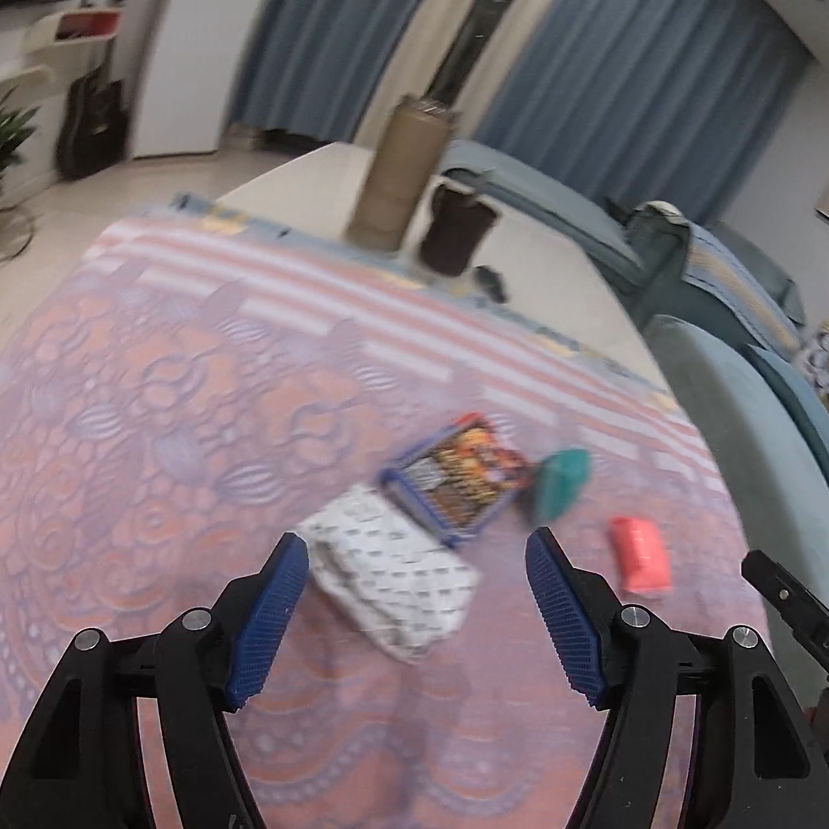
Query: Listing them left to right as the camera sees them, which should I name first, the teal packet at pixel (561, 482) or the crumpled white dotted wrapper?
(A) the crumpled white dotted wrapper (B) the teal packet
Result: A
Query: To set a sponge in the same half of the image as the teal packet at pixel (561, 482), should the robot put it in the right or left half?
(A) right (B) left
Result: A
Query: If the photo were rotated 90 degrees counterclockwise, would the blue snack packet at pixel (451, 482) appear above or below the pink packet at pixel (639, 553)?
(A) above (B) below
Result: B
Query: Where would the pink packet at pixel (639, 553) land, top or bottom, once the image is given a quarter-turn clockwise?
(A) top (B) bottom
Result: B
